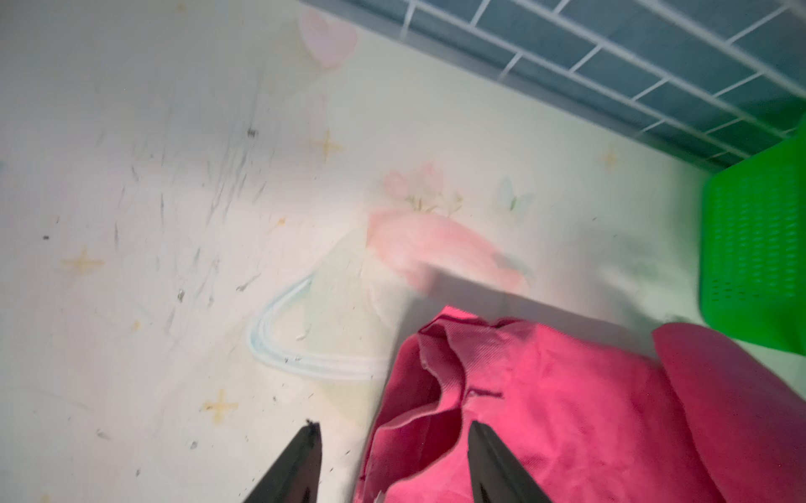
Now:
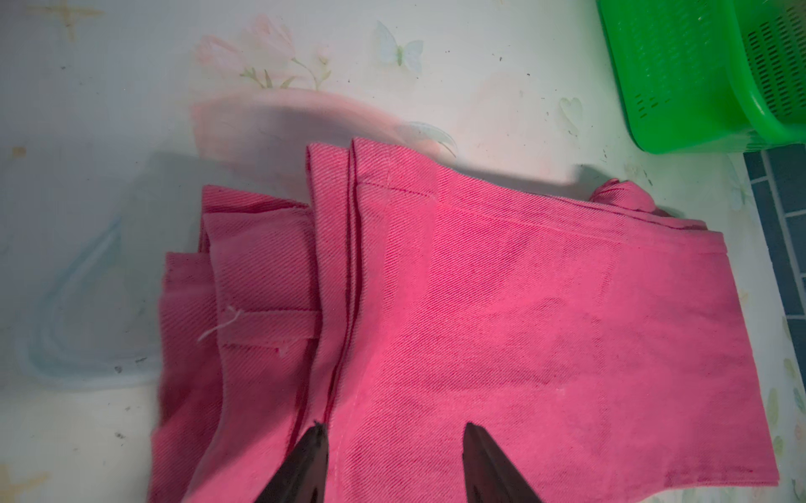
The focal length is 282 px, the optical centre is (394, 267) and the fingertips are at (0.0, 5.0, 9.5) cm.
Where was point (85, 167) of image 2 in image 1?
[307, 238]
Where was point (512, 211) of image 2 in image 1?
[580, 352]
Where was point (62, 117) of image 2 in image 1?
[306, 206]
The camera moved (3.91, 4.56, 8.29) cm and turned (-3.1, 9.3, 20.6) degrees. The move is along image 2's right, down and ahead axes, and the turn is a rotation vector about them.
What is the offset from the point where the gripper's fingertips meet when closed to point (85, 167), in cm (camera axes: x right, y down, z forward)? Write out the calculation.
Same point in image 1: (307, 238)
Lens distortion: small
Without the rotation = (307, 238) rotated by (3.1, -9.3, -20.6) degrees = (246, 264)
Shift in x = 246 − 85 = 161 px
Pixels from centre = 246 − 394 = -148 px
Depth = (focal length × move right − pixels from centre × move ahead) ÷ shift = (282 × 3.91 − (-148) × 8.29) ÷ 161 = (1102.62 − (-1226.92)) ÷ 161 = 2329.54 ÷ 161 = 14.5 cm
Right of the camera ≈ -15.8 cm
Down from the camera ≈ -4.9 cm
From the fingertips = (right, down, depth) − fingertips = (-15.8, -4.9, 14.5) − (0.0, 5.0, 9.5) = (-15.8, -9.9, 5.0) cm
Between the fingers? no
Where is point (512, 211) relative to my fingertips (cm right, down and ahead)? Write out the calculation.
Same point in image 1: (580, 352)
Lens distortion: small, but non-square pixels can throw off triangulation
Depth by eye ≈ 18.5 cm
Right of the camera ≈ 7.8 cm
Down from the camera ≈ -3.5 cm
From the fingertips = (right, down, depth) − fingertips = (7.8, -3.5, 18.5) − (0.0, 5.0, 9.5) = (7.8, -8.5, 9.0) cm
Between the fingers? no
